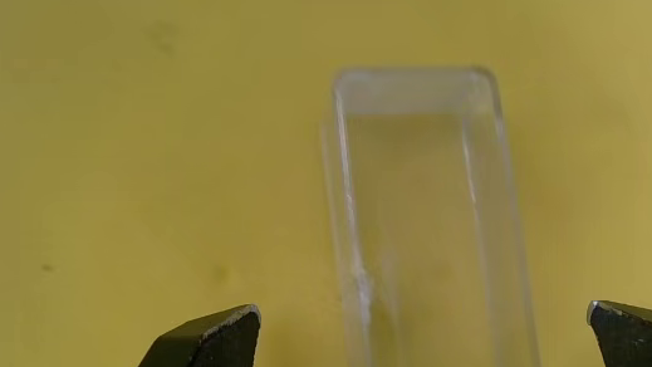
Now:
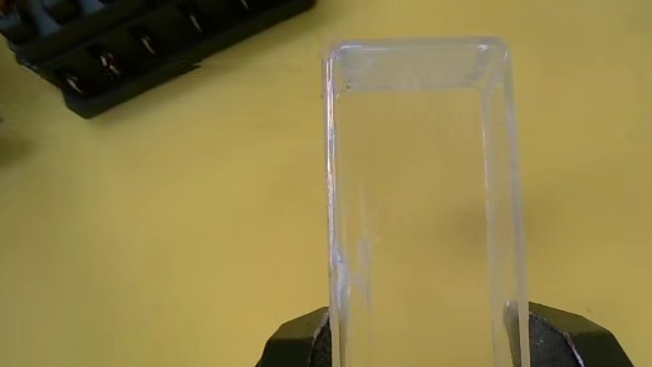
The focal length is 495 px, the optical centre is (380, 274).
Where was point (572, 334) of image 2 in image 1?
on the gripper
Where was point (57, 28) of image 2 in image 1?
out of view
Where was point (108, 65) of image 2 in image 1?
out of view
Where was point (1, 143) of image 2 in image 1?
out of view
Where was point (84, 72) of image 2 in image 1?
out of view
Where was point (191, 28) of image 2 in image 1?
out of view
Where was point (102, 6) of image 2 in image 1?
out of view
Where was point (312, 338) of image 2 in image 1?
on the gripper
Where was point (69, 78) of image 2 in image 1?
out of view
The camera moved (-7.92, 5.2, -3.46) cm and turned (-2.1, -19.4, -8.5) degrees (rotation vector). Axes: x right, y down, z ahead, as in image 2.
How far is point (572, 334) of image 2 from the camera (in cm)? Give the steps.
Match in image 1: it moves with the camera, so can't triangulate
Estimated depth ≈ 7.4 cm
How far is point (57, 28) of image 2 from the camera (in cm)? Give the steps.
Match in image 1: out of view, so can't triangulate
Estimated depth ≈ 14.4 cm
